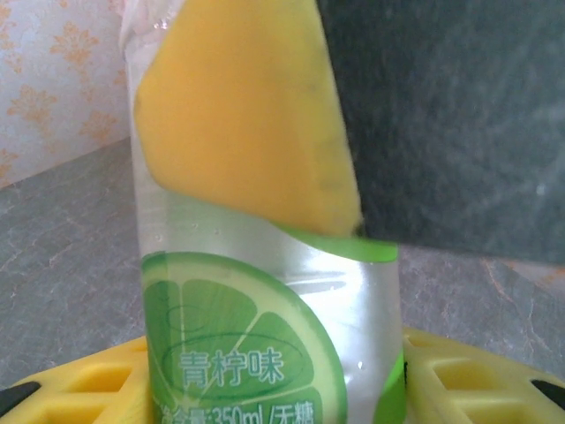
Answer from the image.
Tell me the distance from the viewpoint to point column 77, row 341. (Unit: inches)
Around 14in.

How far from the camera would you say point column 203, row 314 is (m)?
Around 0.06m.

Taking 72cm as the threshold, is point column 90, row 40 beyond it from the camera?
No.

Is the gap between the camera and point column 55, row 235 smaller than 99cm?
Yes.

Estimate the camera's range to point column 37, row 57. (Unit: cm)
Around 42cm.

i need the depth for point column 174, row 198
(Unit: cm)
Around 6cm.

